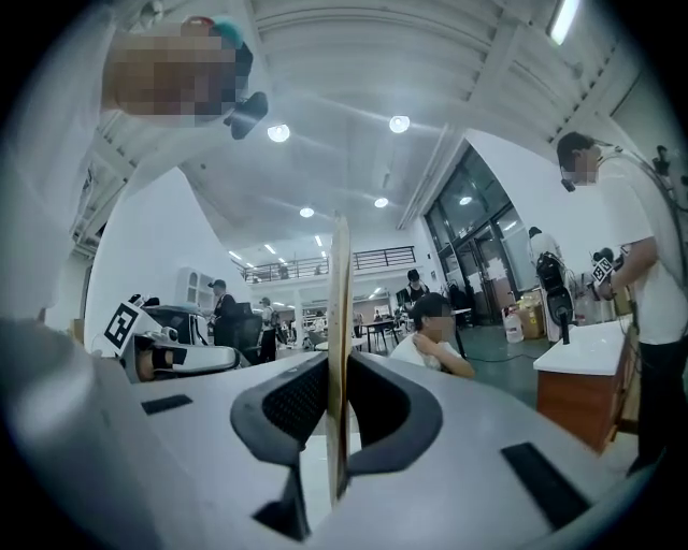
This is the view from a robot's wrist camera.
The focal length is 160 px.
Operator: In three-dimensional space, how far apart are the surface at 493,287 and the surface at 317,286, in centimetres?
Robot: 590.8 centimetres
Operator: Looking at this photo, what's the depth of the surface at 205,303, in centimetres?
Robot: 262.0 centimetres
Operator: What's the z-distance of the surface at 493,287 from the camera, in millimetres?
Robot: 3296 millimetres
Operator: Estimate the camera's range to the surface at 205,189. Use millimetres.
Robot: 4254 millimetres
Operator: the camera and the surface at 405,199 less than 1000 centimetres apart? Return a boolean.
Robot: true
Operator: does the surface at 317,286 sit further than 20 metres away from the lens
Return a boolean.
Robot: false
